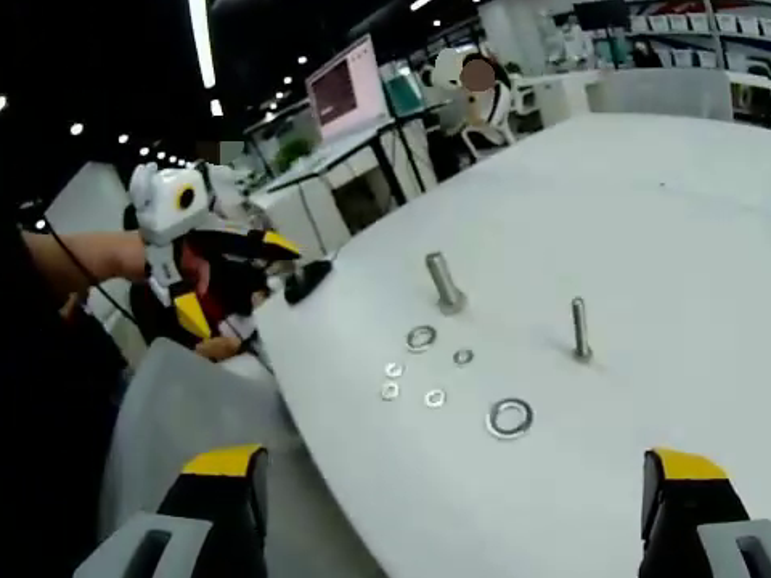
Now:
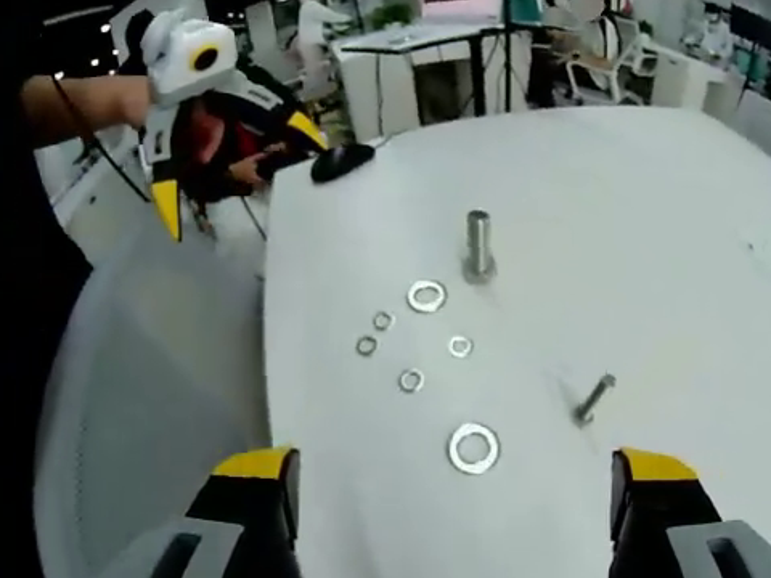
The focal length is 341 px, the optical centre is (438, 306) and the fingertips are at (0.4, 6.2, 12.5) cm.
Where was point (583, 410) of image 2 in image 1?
[579, 348]
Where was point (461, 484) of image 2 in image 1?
[512, 448]
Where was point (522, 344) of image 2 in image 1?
[509, 334]
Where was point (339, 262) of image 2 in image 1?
[339, 348]
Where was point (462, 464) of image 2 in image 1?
[505, 434]
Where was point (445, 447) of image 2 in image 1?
[486, 427]
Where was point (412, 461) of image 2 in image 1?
[465, 451]
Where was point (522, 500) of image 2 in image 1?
[569, 436]
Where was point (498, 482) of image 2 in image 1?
[543, 435]
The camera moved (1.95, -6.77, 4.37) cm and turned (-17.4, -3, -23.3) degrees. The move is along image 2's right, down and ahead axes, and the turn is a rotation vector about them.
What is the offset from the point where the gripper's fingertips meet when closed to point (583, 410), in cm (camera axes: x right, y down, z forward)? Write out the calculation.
Match in image 1: (579, 348)
Lens distortion: noticeable, but triangulation still works here
With the camera's turn undone = (579, 348) rotated by (17.4, 3, 23.3) degrees = (590, 303)
Parallax in y = 303 − 410 = -107 px
Pixels from centre = 303 − 306 = -3 px
Depth = (focal length × move down − pixels from centre × move ahead) ÷ parallax = (341 × (-6.77) − (-3) × 4.37) ÷ (-107) = (-2308.57 − (-13.11)) ÷ (-107) = -2295.46 ÷ (-107) = 21.5 cm
Right of the camera ≈ 10.1 cm
Down from the camera ≈ 7.2 cm
Offset = (right, down, depth) − fingertips = (10.1, 7.2, 21.5) − (0.4, 6.2, 12.5) = (9.7, 1.0, 9.0) cm
Would the fingertips close on that exact spot? no
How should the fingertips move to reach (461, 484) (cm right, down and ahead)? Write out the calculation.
Match in image 1: (512, 448)
Lens distortion: noticeable, but triangulation still works here
With the camera's turn undone = (512, 448) rotated by (17.4, 3, 23.3) degrees = (486, 360)
Parallax in y = 360 − 484 = -124 px
Pixels from centre = 360 − 306 = 54 px
Depth = (focal length × move down − pixels from centre × move ahead) ÷ parallax = (341 × (-6.77) − 54 × 4.37) ÷ (-124) = (-2308.57 − 235.98) ÷ (-124) = -2544.55 ÷ (-124) = 20.5 cm
Right of the camera ≈ 1.5 cm
Down from the camera ≈ 11.8 cm
Offset = (right, down, depth) − fingertips = (1.5, 11.8, 20.5) − (0.4, 6.2, 12.5) = (1.1, 5.6, 8.0) cm
Would the fingertips close on that exact spot? no
